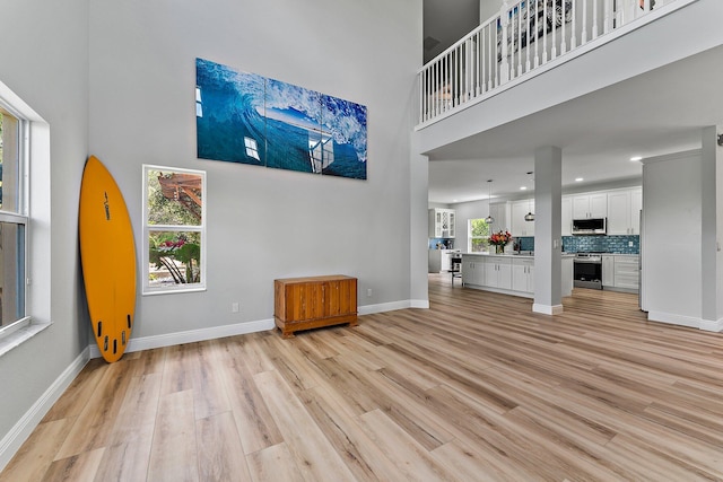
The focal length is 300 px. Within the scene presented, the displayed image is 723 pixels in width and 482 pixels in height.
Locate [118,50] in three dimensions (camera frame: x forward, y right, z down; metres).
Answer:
(3.11, -2.48, -1.94)

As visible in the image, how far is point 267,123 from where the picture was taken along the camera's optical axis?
12.7 ft

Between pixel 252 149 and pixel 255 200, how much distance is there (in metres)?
0.62

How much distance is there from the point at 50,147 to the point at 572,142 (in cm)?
589

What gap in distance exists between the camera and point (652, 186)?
4387 millimetres

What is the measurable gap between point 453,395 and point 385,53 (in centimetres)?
497

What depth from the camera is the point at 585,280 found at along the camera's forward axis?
7355 millimetres

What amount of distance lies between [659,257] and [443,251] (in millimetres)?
7401

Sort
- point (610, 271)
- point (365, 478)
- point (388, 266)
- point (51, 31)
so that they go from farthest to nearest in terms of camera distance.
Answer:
point (610, 271) → point (388, 266) → point (51, 31) → point (365, 478)

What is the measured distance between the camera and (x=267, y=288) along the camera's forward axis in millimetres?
3887

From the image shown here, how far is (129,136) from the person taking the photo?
315 cm

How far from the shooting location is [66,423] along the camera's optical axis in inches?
74.7

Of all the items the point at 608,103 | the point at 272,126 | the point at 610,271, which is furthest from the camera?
the point at 610,271

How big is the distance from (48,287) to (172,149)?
1.82 meters

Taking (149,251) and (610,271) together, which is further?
(610,271)

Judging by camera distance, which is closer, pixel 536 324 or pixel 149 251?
pixel 149 251

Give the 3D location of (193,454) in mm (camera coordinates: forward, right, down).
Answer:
(1635, -899, 1145)

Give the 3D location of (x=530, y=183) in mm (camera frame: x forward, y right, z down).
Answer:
(8031, 4449, -1518)

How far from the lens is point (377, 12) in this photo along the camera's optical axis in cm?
485

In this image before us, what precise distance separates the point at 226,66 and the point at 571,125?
14.1 ft

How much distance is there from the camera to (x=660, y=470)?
4.91 ft

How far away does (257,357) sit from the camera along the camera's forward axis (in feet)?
9.84

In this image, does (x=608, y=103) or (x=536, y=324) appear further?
(x=536, y=324)
